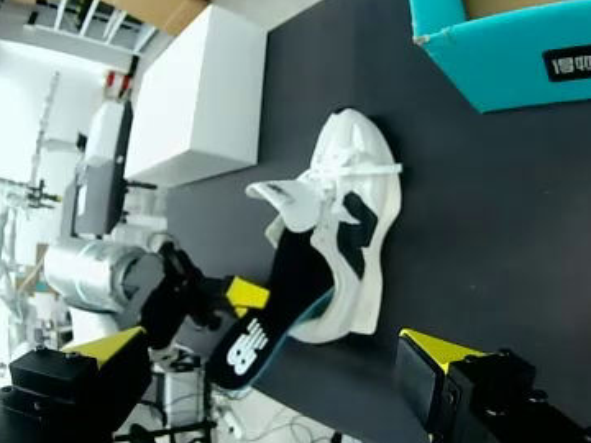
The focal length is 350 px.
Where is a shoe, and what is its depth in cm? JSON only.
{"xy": [343, 199], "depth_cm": 37.9}
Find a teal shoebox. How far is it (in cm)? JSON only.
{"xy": [508, 48], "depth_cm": 20.3}
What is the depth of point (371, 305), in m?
0.39
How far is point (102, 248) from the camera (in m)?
0.44
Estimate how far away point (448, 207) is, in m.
0.35
